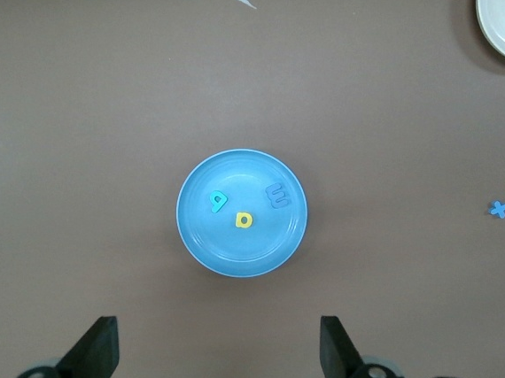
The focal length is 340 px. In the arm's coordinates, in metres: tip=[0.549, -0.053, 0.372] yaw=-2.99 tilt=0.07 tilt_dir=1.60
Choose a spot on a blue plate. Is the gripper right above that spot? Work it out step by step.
Blue plate: pixel (242, 210)
Going straight down, the gripper lands at: (237, 196)
Error right in the picture ~ 0.007 m
Error up in the picture ~ -0.021 m
Picture right, in the arm's axes = (cos(yaw), sin(yaw)) = (cos(-2.99), sin(-2.99)) = (-0.989, -0.151)
Picture up, in the arm's axes = (-sin(yaw), cos(yaw)) = (0.151, -0.989)
Move = error right * picture right + error up * picture up = 0.007 * (-0.989, -0.151) + (-0.021) * (0.151, -0.989) = (-0.010, 0.020) m
Target = tip + move = (0.549, -0.053) + (-0.010, 0.020) = (0.539, -0.033) m
Distance to move = sqrt((-0.010)**2 + 0.020**2) = 0.022 m
Lined up (within 0.02 m)? 0.022 >= 0.02, so no
